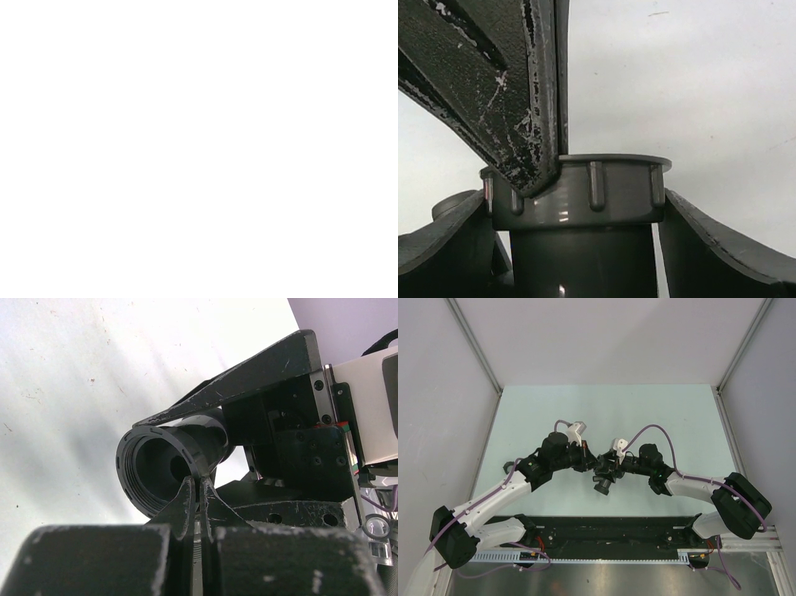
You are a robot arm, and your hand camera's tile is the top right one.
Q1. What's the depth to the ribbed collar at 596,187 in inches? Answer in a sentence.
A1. The ribbed collar at 596,187 appears at a camera distance of 4.3 in.

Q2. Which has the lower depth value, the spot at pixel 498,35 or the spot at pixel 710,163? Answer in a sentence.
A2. Of the spot at pixel 710,163 and the spot at pixel 498,35, the one nearer the lens is the spot at pixel 498,35.

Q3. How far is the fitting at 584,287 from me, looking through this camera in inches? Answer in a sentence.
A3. The fitting at 584,287 has a depth from the camera of 4.3 in.

